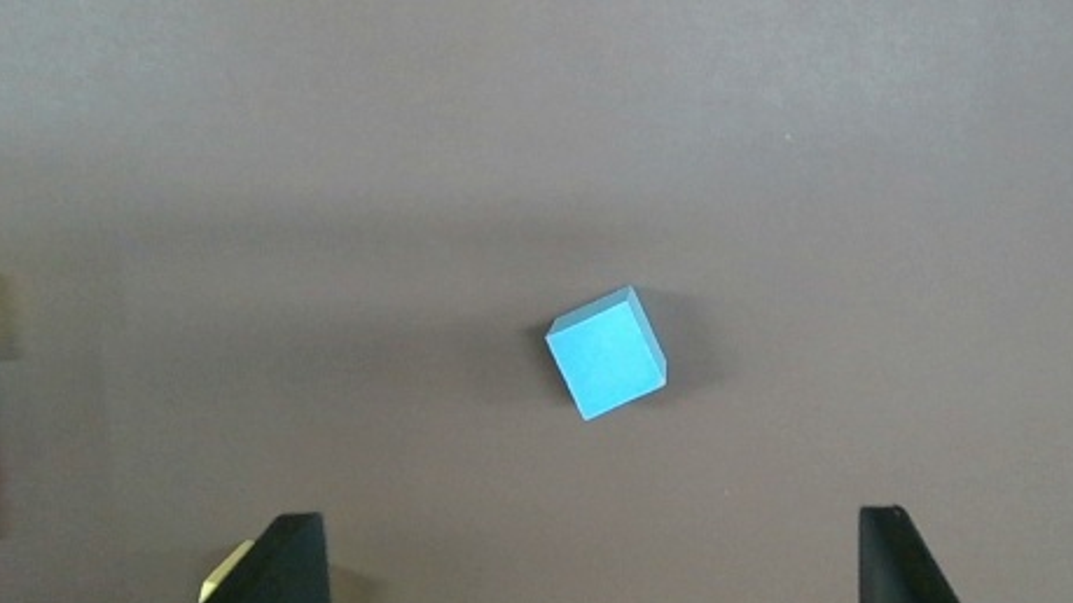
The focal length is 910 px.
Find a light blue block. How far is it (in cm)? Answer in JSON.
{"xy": [606, 347], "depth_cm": 58.4}
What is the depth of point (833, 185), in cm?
63.1
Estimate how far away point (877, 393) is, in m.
0.642
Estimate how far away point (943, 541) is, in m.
0.650
